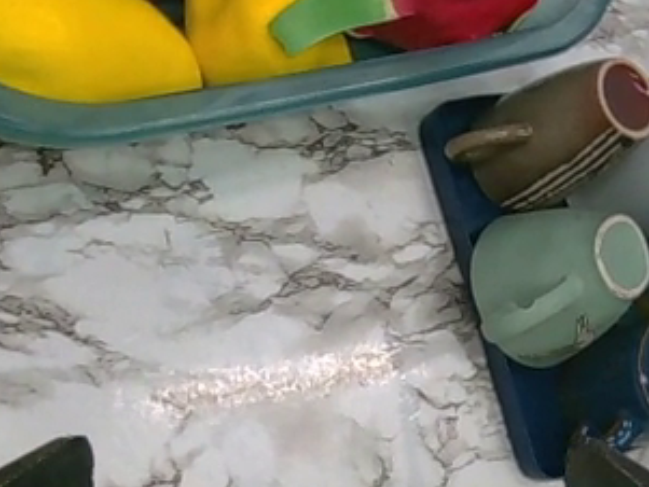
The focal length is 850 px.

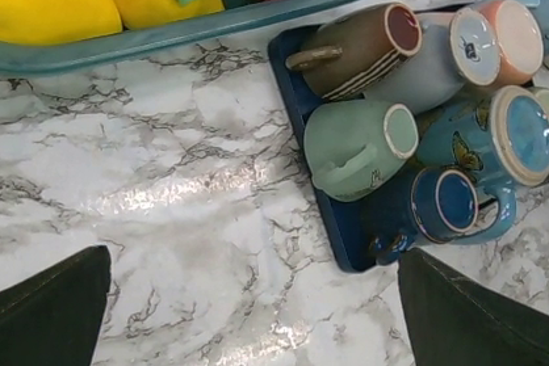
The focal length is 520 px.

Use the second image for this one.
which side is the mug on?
right
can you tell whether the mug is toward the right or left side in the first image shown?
right
